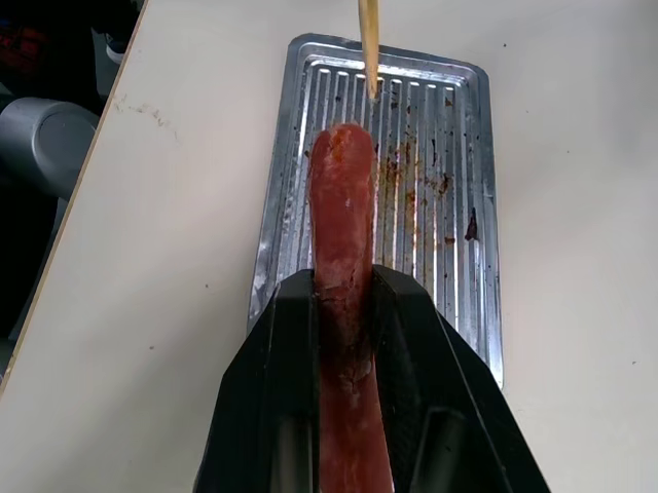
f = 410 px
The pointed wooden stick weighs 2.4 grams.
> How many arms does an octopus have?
An octopus has eight arms.
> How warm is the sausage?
I can't tell the sausage's temperature from a photo.
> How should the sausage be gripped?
Gently, without squashing it.
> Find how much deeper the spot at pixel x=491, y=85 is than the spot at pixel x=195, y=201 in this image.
4.4 centimetres
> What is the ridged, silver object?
A metal tray.
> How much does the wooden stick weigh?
The wooden stick weighs 2.4 grams.
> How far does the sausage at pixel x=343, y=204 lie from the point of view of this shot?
9.0 centimetres
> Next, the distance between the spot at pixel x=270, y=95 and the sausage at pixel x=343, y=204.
20.0 centimetres
